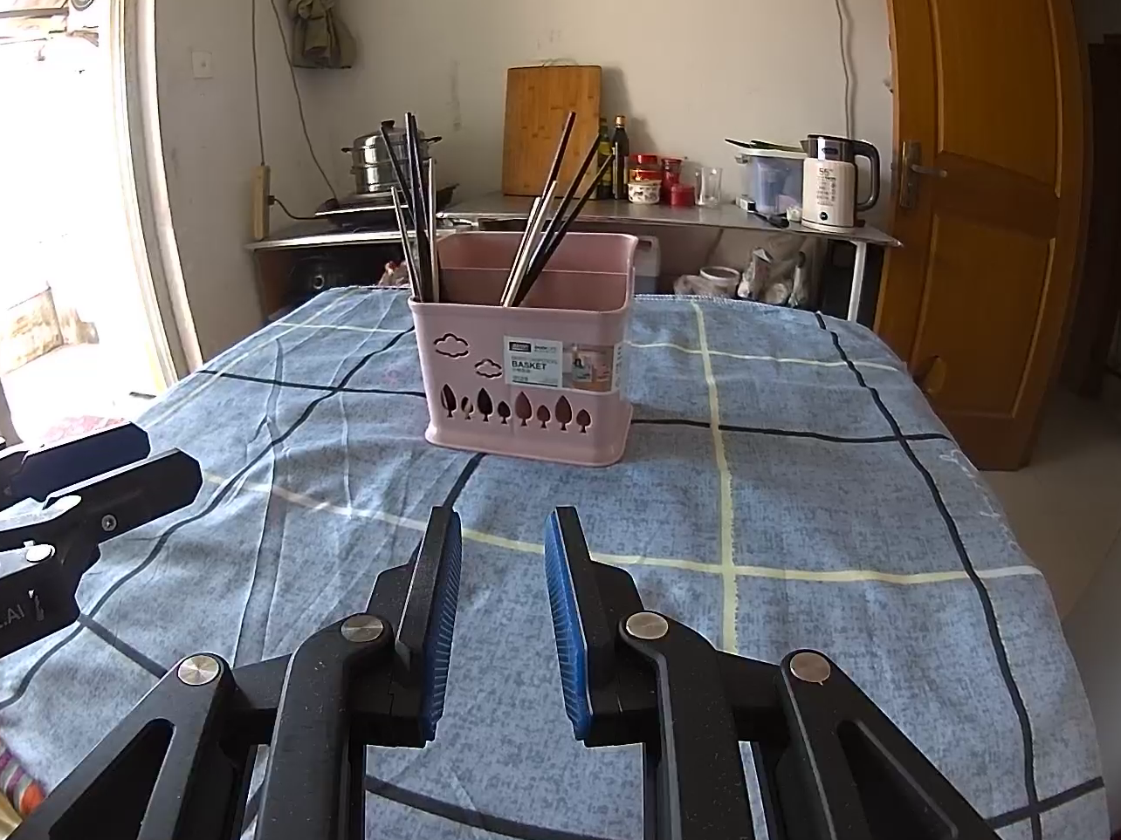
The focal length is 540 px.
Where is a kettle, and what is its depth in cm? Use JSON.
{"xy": [829, 168], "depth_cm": 101.0}
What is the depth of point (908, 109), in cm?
93.3
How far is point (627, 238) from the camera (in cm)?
37.4
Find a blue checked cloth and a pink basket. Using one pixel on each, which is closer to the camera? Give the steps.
Blue checked cloth: at (790, 499), depth ≈ 29.7 cm
Pink basket: at (528, 381), depth ≈ 35.2 cm
Comparison: 29.7 < 35.2
Closer to the camera: blue checked cloth
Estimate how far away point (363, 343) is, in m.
0.59
